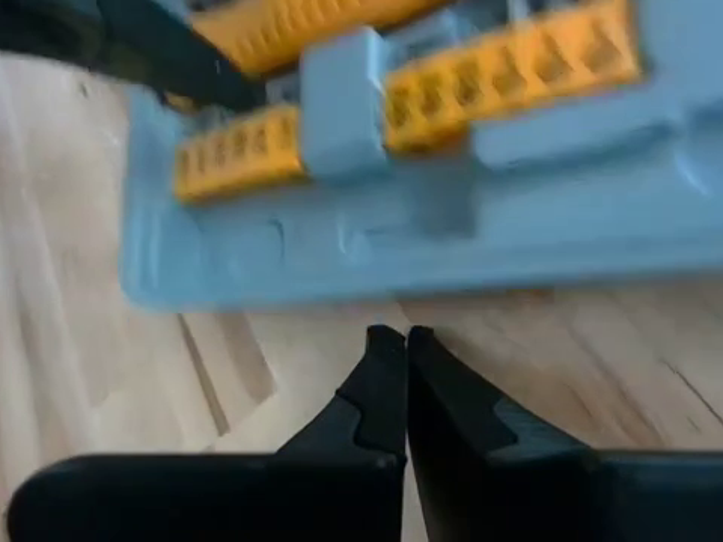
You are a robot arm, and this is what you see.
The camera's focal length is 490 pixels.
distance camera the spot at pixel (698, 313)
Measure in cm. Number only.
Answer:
8.2
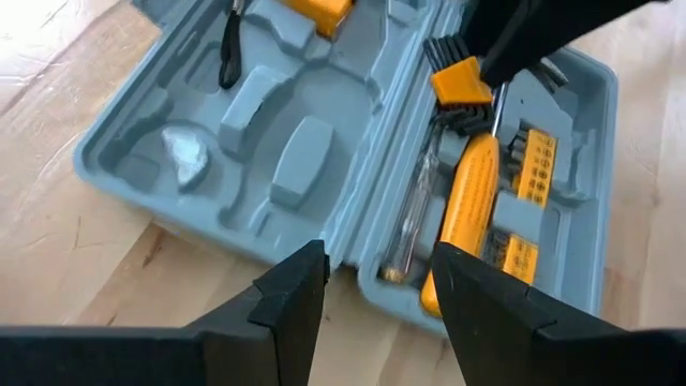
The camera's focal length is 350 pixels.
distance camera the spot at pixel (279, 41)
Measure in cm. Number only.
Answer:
20.0
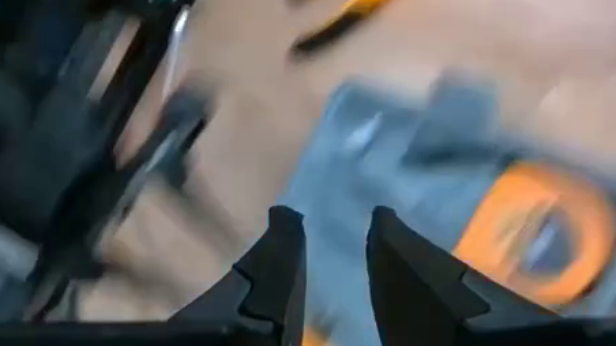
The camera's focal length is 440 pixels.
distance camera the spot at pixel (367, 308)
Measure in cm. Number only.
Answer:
27.1
